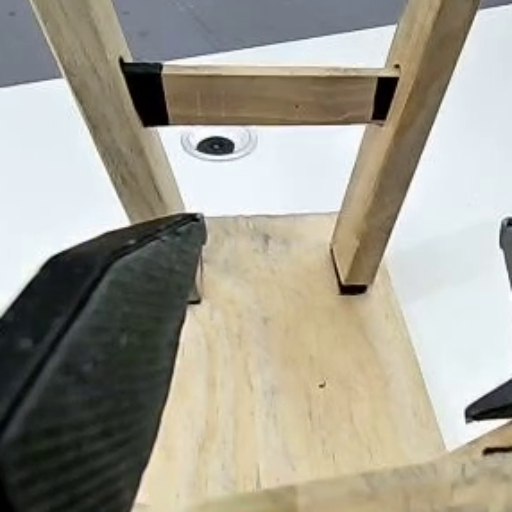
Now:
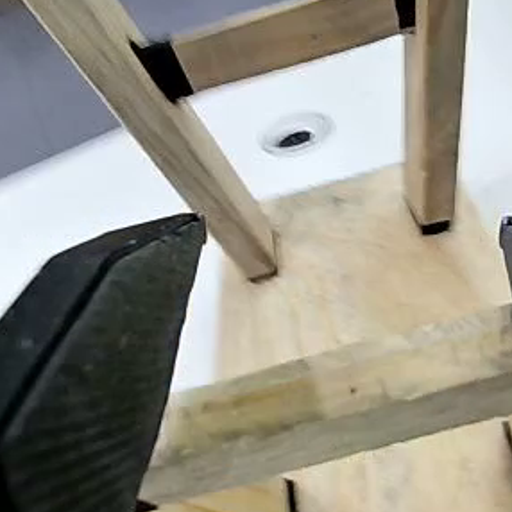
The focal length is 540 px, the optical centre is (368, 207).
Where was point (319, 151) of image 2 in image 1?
[238, 163]
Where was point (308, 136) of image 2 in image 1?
[231, 147]
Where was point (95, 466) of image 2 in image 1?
on the gripper
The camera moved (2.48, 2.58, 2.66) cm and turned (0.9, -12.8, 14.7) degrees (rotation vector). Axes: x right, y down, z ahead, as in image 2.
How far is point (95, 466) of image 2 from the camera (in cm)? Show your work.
In image 1: it moves with the camera, so can't triangulate
Estimated depth ≈ 6.3 cm
